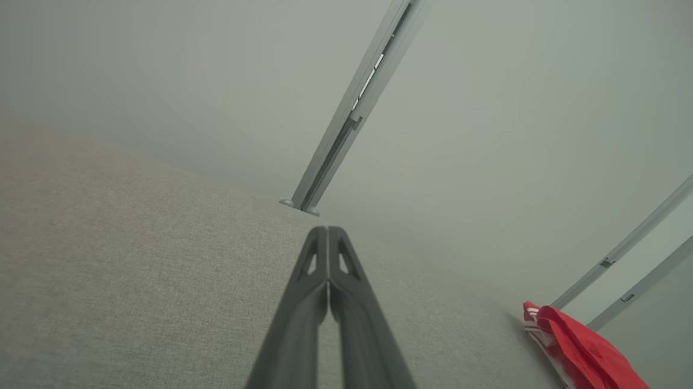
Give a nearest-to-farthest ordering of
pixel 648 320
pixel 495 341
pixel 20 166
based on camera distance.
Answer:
pixel 20 166, pixel 495 341, pixel 648 320

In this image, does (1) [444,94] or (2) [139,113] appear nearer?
(2) [139,113]

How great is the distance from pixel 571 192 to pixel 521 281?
13.84 inches

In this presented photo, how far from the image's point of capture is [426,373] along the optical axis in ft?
0.913

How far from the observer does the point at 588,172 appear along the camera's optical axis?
0.863m

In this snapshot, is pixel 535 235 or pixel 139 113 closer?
pixel 139 113

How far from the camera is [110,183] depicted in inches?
11.56

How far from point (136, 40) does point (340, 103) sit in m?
0.426

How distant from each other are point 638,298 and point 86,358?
1.380 m

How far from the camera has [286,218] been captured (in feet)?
1.373

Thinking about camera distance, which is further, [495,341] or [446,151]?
[446,151]

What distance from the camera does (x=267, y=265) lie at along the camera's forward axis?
0.983 feet

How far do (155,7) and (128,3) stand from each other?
0.049m

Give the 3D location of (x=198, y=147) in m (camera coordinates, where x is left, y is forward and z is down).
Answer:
(0.342, 0.671, -0.109)

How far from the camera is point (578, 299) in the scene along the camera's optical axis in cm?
109.8

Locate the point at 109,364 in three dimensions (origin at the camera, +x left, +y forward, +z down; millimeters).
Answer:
(141, 156, 101)

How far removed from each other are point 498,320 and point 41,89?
98.0 cm

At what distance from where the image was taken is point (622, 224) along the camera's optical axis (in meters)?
0.977

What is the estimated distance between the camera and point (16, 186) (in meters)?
0.230

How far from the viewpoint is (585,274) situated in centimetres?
106.7

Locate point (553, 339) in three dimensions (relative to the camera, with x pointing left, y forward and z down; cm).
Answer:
(-30.3, 41.6, 21.2)

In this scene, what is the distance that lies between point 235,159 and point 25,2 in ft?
1.557

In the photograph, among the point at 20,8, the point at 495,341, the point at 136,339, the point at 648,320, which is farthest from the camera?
the point at 648,320
